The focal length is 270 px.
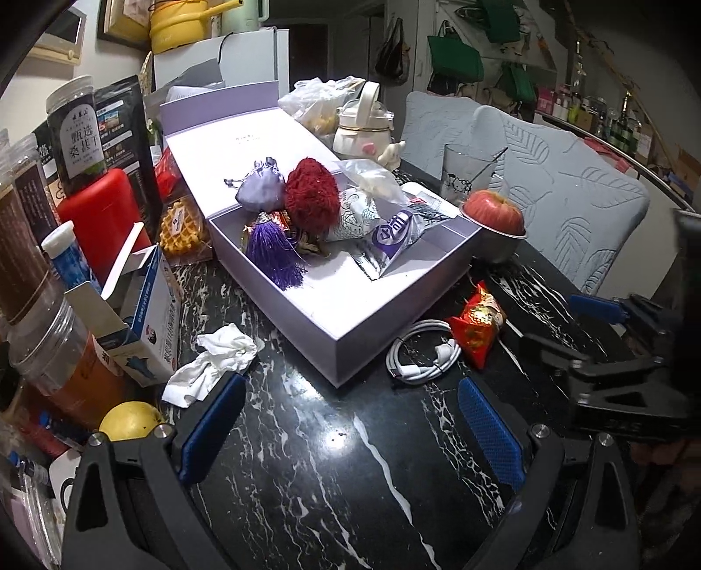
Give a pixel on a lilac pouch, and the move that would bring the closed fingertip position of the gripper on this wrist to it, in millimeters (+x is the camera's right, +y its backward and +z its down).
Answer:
(259, 188), offset (-99, -136, -153)

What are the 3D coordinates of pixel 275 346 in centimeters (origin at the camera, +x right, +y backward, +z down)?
(-6.4, -22.4, 4.3)

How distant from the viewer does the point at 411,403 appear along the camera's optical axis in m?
0.189

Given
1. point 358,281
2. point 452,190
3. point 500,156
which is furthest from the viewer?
point 500,156

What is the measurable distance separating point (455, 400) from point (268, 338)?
166 mm

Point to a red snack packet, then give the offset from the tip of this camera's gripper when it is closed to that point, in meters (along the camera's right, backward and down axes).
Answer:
(475, 322), offset (0.103, -0.073, -0.014)

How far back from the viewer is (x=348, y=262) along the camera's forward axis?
30.0 cm

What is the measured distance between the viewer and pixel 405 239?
282 millimetres

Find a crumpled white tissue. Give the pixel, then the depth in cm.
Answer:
(214, 359), 18.7 cm

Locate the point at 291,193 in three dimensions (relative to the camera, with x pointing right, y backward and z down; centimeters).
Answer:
(-6.0, -25.9, -10.7)

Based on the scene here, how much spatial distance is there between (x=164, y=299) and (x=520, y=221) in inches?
15.27

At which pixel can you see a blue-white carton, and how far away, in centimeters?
(144,325), 16.0 centimeters

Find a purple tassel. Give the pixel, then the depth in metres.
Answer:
(274, 249), 0.263 metres

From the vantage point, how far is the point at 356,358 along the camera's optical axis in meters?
0.194

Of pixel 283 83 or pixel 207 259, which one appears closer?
pixel 207 259

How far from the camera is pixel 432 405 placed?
7.37 inches

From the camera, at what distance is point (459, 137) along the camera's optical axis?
697mm

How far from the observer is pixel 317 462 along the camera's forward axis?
0.156 m

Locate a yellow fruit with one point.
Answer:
(129, 418)

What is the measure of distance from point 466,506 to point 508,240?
26.8cm

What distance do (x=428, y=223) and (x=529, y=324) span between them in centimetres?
15.8

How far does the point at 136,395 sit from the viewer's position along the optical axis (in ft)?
0.559

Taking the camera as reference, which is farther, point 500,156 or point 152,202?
point 500,156
